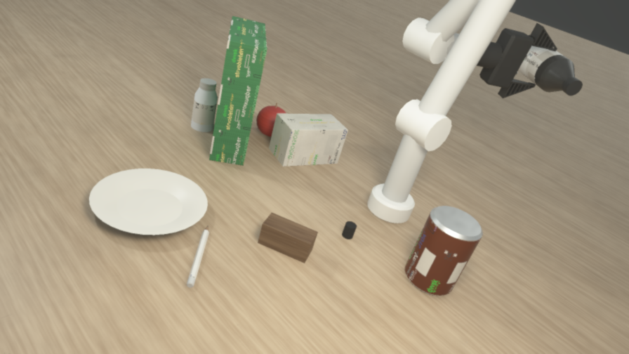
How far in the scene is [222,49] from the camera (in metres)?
1.332

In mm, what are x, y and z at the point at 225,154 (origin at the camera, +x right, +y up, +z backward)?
(-155, 40, -796)

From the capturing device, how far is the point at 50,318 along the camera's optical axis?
0.465 meters

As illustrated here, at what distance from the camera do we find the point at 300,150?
84.3 centimetres

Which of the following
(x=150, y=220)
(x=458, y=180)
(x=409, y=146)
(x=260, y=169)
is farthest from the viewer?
(x=458, y=180)

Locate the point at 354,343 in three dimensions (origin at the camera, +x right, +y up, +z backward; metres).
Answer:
(0.048, -0.196, -0.537)

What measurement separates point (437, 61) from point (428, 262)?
0.356 m

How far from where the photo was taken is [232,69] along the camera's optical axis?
71.7 cm

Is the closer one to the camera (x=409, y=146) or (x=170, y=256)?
(x=170, y=256)

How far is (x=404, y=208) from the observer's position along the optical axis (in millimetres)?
762

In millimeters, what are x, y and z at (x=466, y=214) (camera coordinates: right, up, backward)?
(213, -53, -639)

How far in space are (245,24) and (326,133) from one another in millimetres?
240

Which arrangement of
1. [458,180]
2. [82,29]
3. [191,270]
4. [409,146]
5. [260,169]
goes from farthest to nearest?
1. [82,29]
2. [458,180]
3. [260,169]
4. [409,146]
5. [191,270]

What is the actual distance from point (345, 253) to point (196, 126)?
0.398 metres

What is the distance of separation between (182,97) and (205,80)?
16.2cm

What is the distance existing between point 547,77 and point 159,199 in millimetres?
704

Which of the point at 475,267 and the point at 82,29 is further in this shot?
the point at 82,29

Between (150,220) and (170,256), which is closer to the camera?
(170,256)

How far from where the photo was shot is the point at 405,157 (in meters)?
0.731

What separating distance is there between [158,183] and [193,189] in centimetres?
5.4

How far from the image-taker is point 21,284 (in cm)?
49.1

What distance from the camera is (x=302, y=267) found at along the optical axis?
0.627 metres

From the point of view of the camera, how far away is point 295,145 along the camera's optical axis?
2.726 feet
